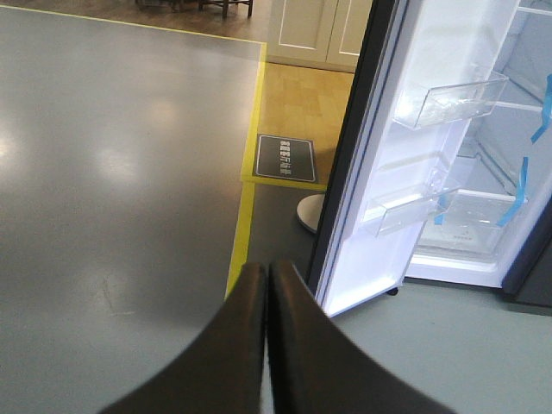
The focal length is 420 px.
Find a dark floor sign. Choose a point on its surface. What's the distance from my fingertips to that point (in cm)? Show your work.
Where the fingertips would meet: at (267, 294), depth ~ 12.0 cm
Dark floor sign: at (286, 159), depth ~ 211.2 cm
Forward = object depth - fingertip depth = 211.2 - 12.0 = 199.2 cm
Right of the fingertips ~ 10.2 cm
Down from the fingertips ~ -17.6 cm
Total distance = sqrt(forward**2 + right**2 + down**2) = sqrt(199.2**2 + 10.2**2 + (-17.6)**2) = 200.2 cm
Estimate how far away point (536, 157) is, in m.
1.304
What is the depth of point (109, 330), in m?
1.168
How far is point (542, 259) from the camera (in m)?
1.297
